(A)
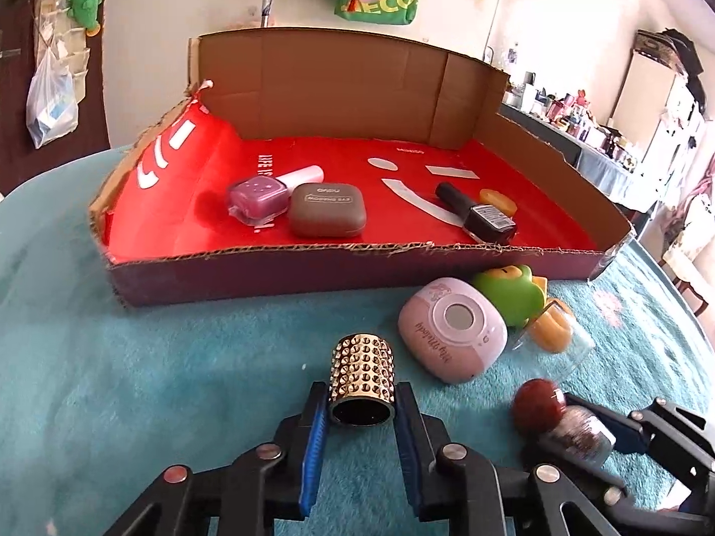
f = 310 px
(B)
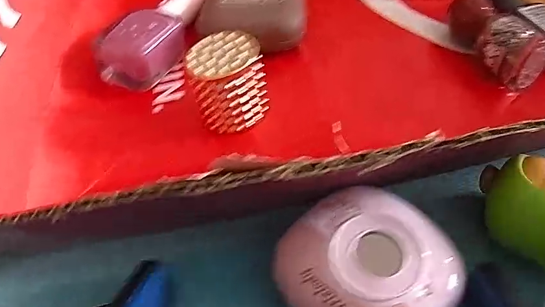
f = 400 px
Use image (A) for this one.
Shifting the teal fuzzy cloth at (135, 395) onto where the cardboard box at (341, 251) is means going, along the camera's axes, 9.2 cm to the right, 6.3 cm up and 2.2 cm forward.
